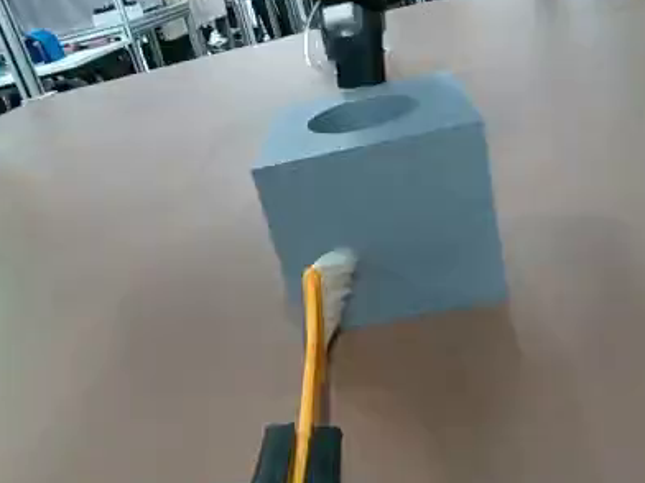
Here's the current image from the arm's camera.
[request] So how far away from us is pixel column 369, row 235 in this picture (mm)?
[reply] Roughly 253 mm.
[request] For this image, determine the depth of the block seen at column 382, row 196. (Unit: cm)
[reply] Roughly 24.4 cm.
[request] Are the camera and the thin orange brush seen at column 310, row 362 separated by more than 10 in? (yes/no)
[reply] No.
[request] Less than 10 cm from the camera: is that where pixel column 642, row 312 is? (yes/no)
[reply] No.
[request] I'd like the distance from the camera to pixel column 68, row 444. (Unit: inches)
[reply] Roughly 9.9 in.
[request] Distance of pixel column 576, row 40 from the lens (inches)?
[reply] Roughly 27.1 in.
